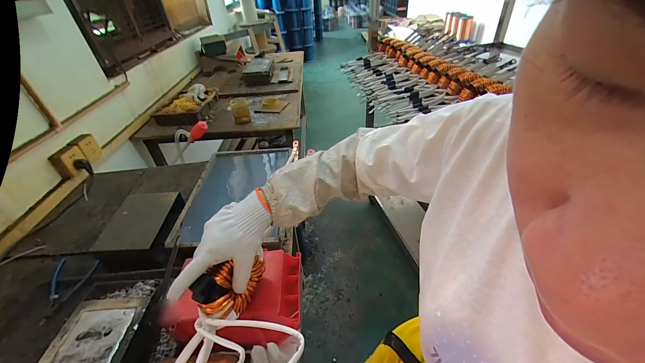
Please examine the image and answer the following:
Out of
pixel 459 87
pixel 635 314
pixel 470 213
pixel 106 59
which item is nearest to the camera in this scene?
pixel 635 314

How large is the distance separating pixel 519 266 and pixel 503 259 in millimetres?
16

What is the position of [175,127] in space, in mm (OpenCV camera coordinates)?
(-745, -275, 1379)

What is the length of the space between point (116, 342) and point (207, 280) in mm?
263

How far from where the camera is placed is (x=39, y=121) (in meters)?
0.91

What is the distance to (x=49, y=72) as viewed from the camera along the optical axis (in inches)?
44.45

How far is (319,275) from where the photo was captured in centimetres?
152.5

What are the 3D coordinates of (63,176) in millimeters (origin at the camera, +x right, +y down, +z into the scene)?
(-931, -19, 979)

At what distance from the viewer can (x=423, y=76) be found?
3.361 feet

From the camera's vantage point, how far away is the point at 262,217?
392mm

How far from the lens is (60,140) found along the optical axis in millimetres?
986

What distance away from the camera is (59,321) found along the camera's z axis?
591mm

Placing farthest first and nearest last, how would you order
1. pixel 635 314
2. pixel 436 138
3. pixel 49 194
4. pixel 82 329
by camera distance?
pixel 49 194 → pixel 82 329 → pixel 436 138 → pixel 635 314

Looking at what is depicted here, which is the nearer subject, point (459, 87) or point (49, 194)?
point (459, 87)

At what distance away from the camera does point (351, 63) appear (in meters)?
1.33

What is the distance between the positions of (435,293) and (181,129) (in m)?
1.37

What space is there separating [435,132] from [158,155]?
4.977 ft

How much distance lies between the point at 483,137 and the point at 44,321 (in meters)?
0.89

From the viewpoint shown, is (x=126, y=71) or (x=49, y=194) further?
(x=126, y=71)

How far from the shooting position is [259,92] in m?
1.75

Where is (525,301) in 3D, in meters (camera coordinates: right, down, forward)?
(0.146, 0.086, 0.196)

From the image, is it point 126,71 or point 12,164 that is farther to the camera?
point 126,71

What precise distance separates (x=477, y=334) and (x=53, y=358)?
64.6 cm
